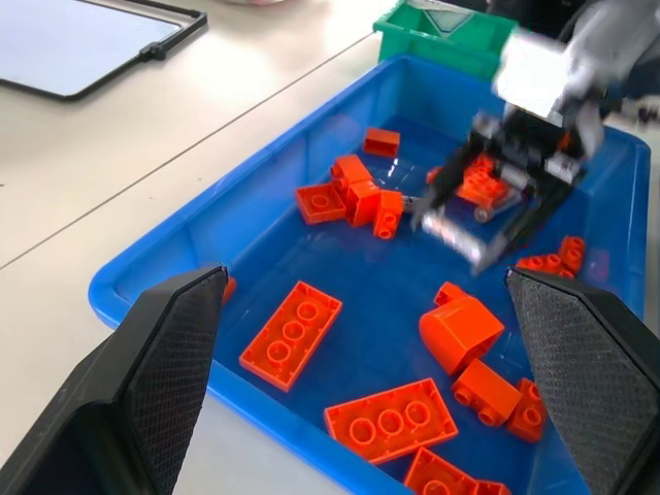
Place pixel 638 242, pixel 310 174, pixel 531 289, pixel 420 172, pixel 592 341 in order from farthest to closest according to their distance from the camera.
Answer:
pixel 420 172 → pixel 310 174 → pixel 638 242 → pixel 531 289 → pixel 592 341

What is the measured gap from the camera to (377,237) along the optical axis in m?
0.287

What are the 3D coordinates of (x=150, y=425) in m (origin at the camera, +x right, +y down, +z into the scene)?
(-0.028, 0.027, 0.062)

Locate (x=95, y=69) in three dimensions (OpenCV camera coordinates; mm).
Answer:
(-230, -180, 388)

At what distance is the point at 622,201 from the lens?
28.4cm

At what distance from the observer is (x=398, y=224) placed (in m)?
0.298

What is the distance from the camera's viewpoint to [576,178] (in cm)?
24.2

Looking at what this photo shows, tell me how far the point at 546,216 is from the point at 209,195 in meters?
0.202

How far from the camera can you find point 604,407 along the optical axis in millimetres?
65

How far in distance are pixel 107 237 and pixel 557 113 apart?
27.4 centimetres

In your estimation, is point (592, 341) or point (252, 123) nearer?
point (592, 341)

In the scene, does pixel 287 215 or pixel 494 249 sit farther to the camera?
pixel 287 215

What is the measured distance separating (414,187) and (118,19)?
0.407 m

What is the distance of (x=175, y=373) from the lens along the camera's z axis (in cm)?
7.1

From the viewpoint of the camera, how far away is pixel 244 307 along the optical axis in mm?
237

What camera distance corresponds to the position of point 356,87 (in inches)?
12.50

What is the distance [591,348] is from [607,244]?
24.1 centimetres

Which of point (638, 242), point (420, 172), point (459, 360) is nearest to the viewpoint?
point (459, 360)

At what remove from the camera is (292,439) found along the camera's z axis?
0.144m

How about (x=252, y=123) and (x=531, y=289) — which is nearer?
(x=531, y=289)

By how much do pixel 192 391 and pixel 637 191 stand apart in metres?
0.318

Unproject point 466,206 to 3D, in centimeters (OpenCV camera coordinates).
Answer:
(10.8, -3.6, 32.0)

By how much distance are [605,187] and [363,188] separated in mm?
213
